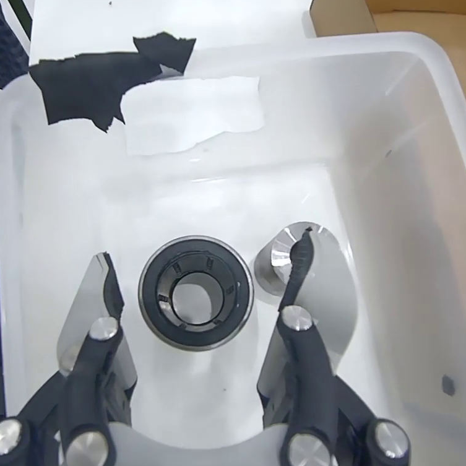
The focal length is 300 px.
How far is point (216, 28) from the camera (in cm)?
24.2
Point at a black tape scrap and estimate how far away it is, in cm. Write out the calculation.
Pixel: (85, 86)
Opposite edges: (44, 103), (185, 68)
Size in the image = sqrt((185 - 44)^2 + (103 - 68)^2) = 145 px
Physical size ≈ 6.3 cm
Depth = focal length * physical size / size in the image = 300 * 6.3 / 145 = 13.0 cm
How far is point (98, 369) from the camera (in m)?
0.08
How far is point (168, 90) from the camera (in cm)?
13.2
